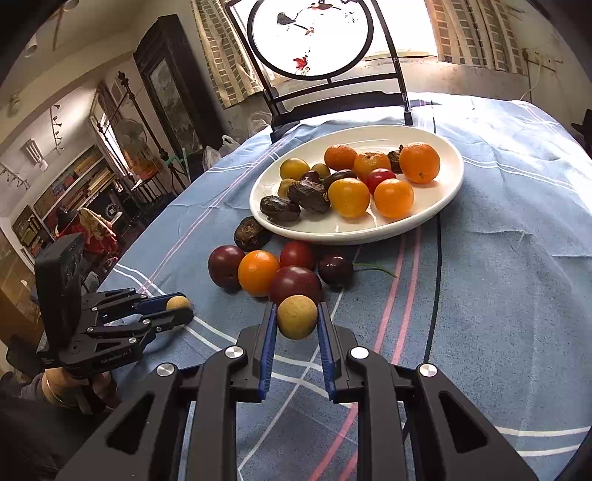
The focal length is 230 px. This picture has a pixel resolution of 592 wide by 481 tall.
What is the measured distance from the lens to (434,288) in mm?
140

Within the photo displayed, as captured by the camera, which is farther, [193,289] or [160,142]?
[160,142]

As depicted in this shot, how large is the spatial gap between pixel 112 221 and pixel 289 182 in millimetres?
3975

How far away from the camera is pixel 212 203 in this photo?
1.266 ft

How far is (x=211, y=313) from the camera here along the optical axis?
0.202 m

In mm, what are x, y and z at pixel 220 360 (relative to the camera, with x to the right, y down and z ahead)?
(-28, 39, 72)

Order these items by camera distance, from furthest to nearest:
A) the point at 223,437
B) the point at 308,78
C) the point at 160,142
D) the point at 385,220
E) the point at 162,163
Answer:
the point at 162,163, the point at 160,142, the point at 308,78, the point at 385,220, the point at 223,437

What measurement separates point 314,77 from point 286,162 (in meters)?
0.341

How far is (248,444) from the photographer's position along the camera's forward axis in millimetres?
99

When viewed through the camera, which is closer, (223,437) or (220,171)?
(223,437)

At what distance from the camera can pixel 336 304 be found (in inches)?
6.42

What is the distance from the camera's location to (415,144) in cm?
19.5

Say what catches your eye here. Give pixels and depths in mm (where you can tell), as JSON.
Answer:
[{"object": "white plate", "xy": [450, 185]}, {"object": "cherry", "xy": [335, 269], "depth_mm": 161}]

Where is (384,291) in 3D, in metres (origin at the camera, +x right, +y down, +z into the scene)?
(0.064, 0.029, 0.156)

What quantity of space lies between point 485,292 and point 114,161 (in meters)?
4.535

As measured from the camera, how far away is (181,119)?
139.2 centimetres

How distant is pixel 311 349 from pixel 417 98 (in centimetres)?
65.8

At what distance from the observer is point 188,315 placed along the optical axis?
0.653ft
